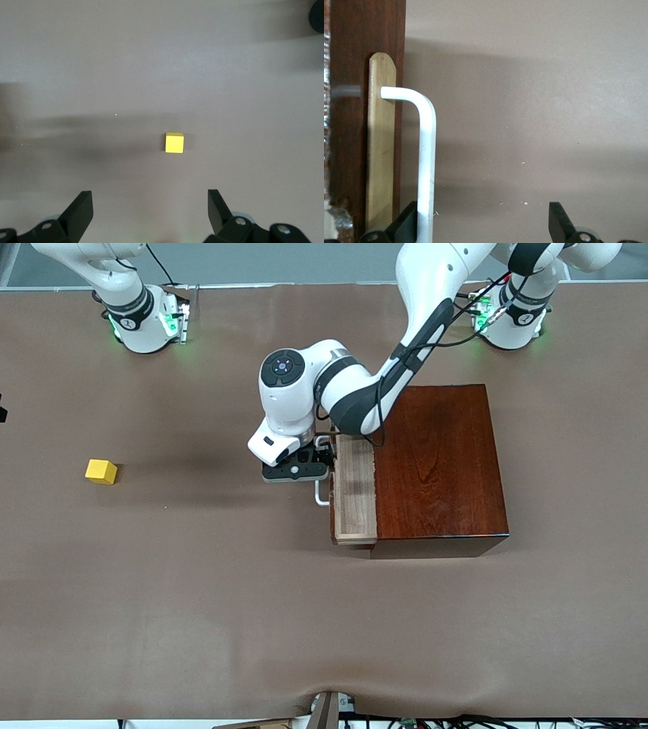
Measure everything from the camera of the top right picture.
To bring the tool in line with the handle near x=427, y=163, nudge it left.
